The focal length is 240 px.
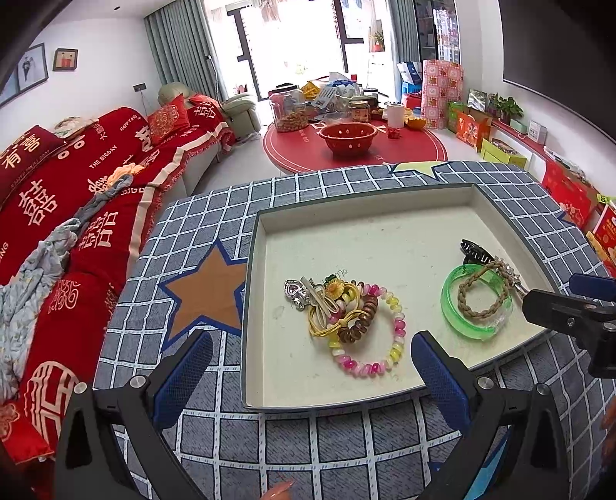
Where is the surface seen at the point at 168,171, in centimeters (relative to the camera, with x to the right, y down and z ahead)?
(-74.6, -48.1, 101.2)

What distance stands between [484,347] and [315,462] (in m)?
0.16

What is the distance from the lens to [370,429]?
0.14 metres

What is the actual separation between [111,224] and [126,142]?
1.14m

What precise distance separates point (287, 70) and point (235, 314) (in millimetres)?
4668

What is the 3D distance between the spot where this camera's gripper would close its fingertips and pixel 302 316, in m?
0.08

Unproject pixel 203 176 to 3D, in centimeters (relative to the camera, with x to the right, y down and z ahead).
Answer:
(-90.2, -72.9, 176.0)

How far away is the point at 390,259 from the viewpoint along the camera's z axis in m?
0.23

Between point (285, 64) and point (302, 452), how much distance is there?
482.1 centimetres

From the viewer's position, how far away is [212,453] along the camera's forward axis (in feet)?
0.43

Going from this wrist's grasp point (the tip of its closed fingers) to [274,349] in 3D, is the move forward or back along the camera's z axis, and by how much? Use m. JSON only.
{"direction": "forward", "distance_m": 0.058}

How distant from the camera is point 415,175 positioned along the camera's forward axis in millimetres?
340

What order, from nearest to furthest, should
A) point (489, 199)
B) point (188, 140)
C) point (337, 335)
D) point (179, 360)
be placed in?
point (179, 360), point (337, 335), point (489, 199), point (188, 140)

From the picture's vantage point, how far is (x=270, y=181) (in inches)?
14.95

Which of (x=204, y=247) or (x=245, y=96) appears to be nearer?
(x=204, y=247)

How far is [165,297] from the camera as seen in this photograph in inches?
9.78

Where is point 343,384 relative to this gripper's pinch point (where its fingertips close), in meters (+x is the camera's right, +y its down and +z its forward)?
(0.025, 0.056, 0.029)

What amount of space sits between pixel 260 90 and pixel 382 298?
15.603ft

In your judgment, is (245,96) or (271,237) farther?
(245,96)

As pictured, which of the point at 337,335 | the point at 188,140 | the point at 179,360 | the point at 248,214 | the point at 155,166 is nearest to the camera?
the point at 179,360

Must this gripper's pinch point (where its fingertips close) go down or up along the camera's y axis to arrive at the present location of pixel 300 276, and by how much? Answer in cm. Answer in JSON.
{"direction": "up", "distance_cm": 2.2}

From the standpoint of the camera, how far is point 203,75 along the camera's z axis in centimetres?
205.9

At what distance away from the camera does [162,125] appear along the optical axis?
56.80 inches

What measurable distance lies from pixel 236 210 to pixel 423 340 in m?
0.32

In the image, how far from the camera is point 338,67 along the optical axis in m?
3.22

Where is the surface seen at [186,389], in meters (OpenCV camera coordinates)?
(-0.048, 0.049, 0.074)

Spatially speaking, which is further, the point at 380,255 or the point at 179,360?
the point at 380,255
